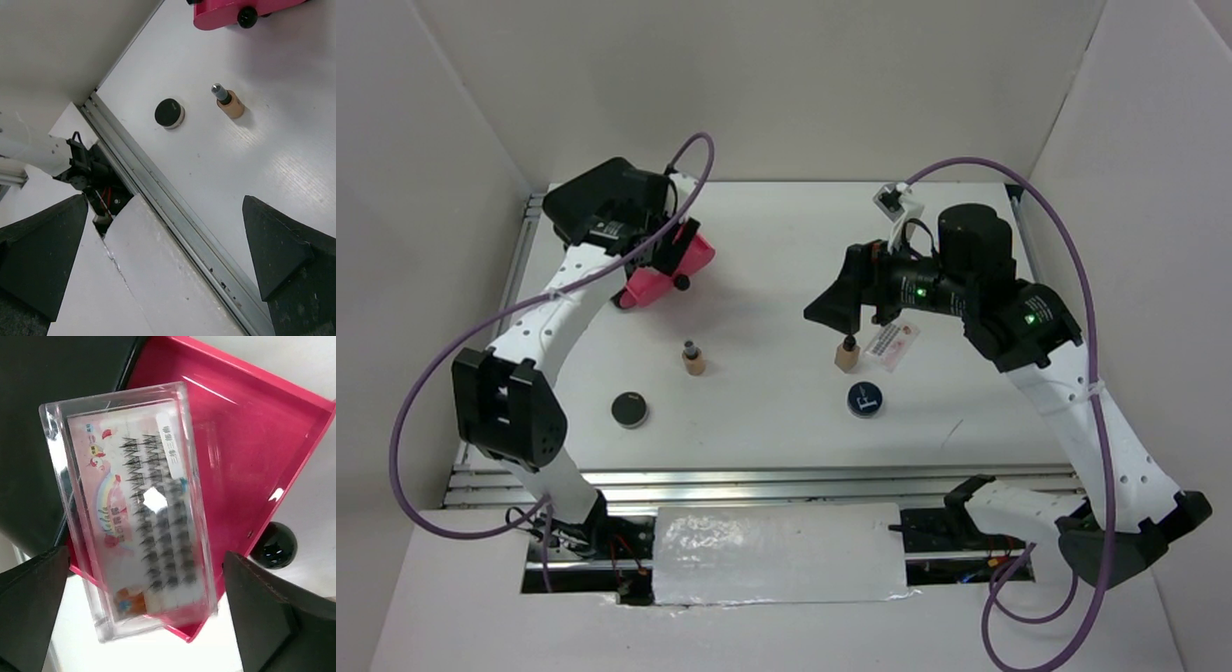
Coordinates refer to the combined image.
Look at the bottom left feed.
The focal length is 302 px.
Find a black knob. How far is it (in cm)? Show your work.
Pixel: (274, 545)
Edge pixels: (260, 537), (293, 558)
Span in the image = sqrt((293 - 260)^2 + (558 - 537)^2) = 39 px
True span ≈ 2.4 cm
Distance = focal length * true span / span in the image = 302 * 2.4 / 39 = 18.6 cm
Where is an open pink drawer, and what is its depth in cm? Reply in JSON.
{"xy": [256, 443], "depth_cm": 19.7}
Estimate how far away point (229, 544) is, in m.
0.214
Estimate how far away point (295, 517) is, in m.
0.303
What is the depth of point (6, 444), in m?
0.207
